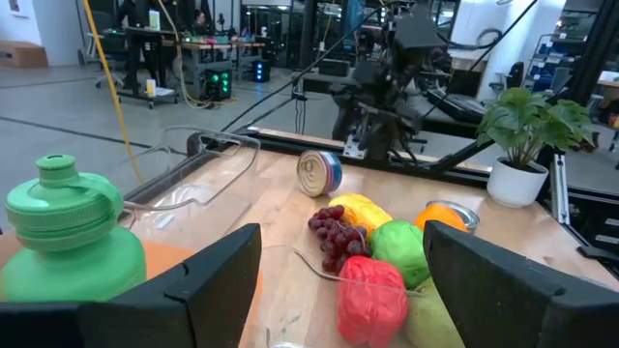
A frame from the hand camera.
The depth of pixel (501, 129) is 57.1 centimeters.
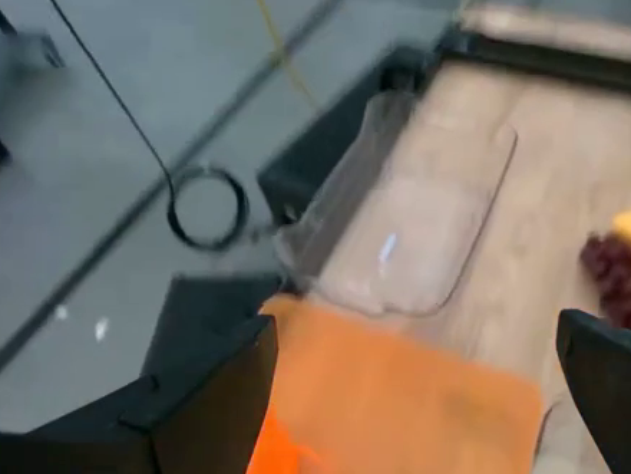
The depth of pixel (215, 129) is 204.9 centimeters.
